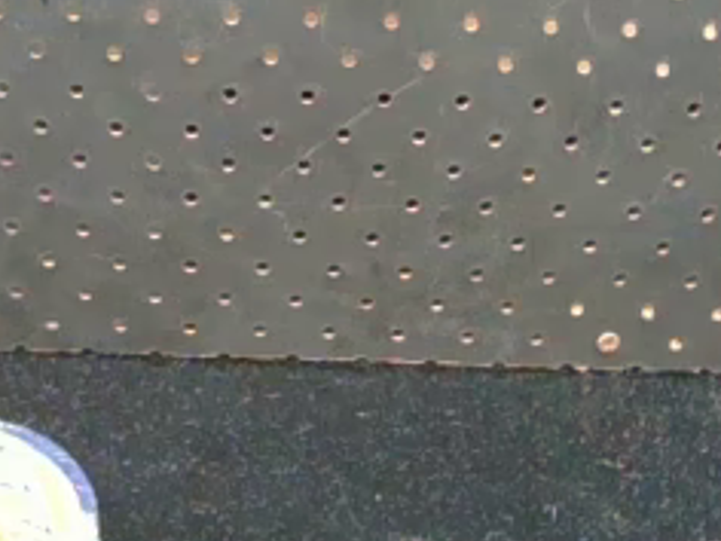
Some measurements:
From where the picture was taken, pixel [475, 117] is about 344 millimetres away.
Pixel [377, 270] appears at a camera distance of 367 millimetres.
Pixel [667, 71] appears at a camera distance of 343 millimetres.
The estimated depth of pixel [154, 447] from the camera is 333 millimetres.
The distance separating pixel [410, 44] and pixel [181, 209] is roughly 97 millimetres.
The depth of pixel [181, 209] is 350 millimetres.
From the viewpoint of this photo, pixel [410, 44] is 331 millimetres away.
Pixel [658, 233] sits 369 millimetres from the camera.
